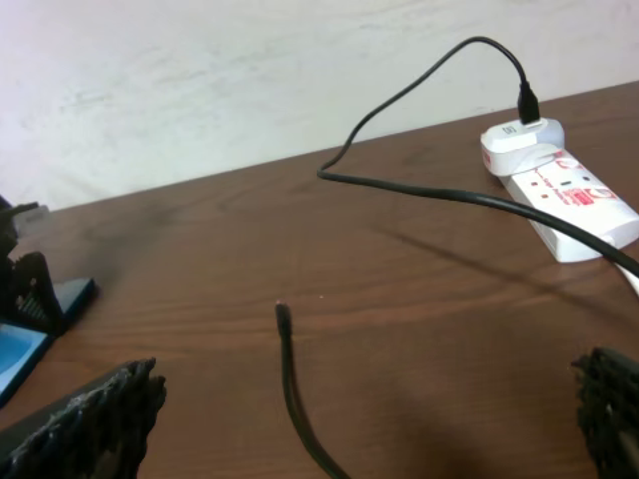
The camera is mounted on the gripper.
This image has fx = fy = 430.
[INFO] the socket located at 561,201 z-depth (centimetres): 33
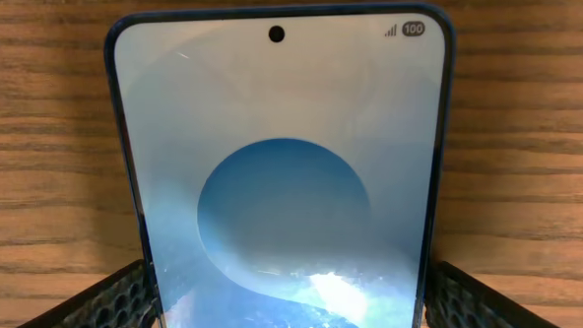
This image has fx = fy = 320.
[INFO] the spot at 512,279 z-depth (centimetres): 10
